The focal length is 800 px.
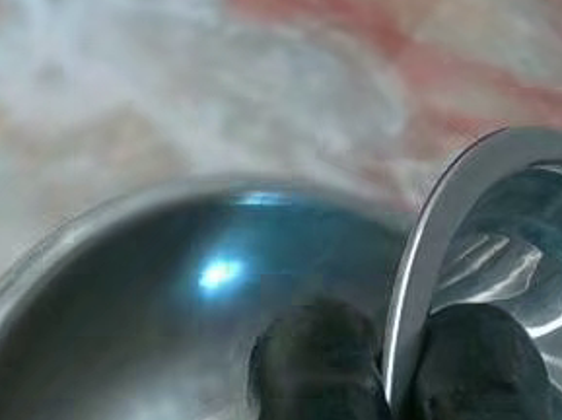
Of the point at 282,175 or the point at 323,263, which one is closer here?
the point at 323,263

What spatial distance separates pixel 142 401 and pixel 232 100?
13.0 centimetres

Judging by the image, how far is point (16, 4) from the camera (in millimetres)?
245

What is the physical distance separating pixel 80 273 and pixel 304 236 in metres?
0.06

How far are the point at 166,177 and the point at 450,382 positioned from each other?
15.8 centimetres

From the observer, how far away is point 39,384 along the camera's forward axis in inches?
5.59

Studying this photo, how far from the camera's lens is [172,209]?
6.89 inches

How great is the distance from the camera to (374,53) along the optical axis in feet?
1.12

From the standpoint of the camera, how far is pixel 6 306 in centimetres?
14.1

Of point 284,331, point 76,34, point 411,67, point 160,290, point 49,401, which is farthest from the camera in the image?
point 411,67

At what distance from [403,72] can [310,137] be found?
8.7 cm

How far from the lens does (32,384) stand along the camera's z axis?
14.1cm

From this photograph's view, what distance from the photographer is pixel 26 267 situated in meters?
0.15

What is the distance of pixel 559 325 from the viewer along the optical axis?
170 millimetres

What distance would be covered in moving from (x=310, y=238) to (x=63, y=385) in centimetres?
7.6

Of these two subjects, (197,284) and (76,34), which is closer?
(197,284)

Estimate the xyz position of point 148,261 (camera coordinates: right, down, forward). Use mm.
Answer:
(-28, 11, 170)

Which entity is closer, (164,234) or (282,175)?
(164,234)

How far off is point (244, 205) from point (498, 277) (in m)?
0.06

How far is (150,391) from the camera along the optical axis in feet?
0.55

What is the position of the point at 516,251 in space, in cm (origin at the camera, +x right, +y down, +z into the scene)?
(4.7, 0.8, 15.5)

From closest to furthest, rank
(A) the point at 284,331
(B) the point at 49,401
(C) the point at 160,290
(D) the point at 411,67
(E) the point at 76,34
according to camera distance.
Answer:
(A) the point at 284,331 < (B) the point at 49,401 < (C) the point at 160,290 < (E) the point at 76,34 < (D) the point at 411,67

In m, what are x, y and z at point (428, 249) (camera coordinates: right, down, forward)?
(0.019, 0.005, 0.100)
